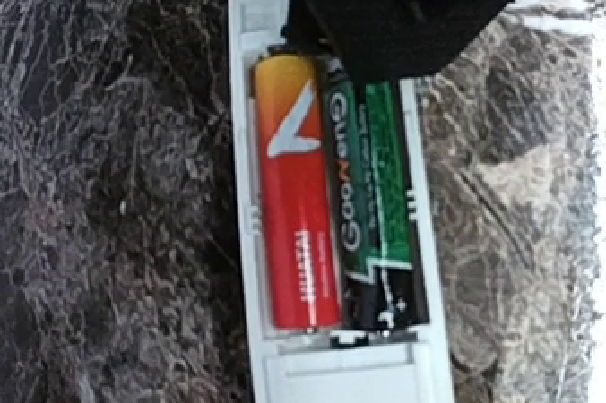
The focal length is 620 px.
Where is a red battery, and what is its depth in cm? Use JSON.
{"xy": [293, 162], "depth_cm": 9.0}
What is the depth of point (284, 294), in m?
0.085
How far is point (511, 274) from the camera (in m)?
0.109
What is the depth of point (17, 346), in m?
0.103
